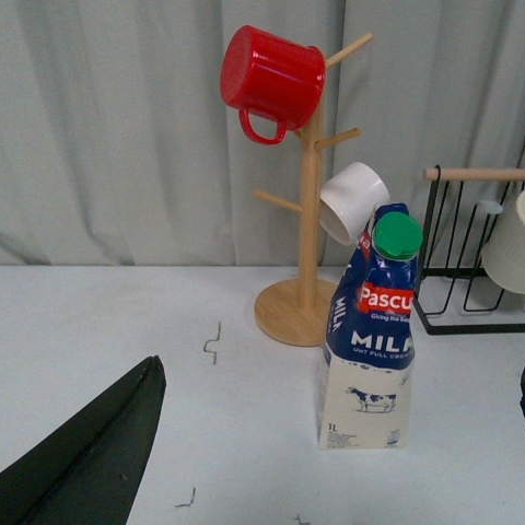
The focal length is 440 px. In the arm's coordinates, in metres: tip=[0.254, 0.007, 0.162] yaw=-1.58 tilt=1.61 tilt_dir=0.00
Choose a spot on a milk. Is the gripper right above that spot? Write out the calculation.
Milk: at (372, 328)
Going straight down, the gripper lands: below the image
Offset right in the image ≈ 0.048 m
Offset up in the image ≈ 0.167 m
Image right, in the arm's axes = (cos(yaw), sin(yaw)) = (cos(-1.58), sin(-1.58)) = (-0.009, -1.000)
Image up, in the arm's axes = (-sin(yaw), cos(yaw)) = (1.000, -0.009)
Move = offset right × image right + offset up × image up = 0.048 × (-0.009, -1.000) + 0.167 × (1.000, -0.009) = (0.167, -0.050) m
New position = tip + move = (0.254, 0.007) + (0.167, -0.050) = (0.421, -0.043) m
Distance to move = √(0.167² + (-0.050)²) = 0.174 m
Lined up (within 0.02 m)? 0.174 ≥ 0.02, so no
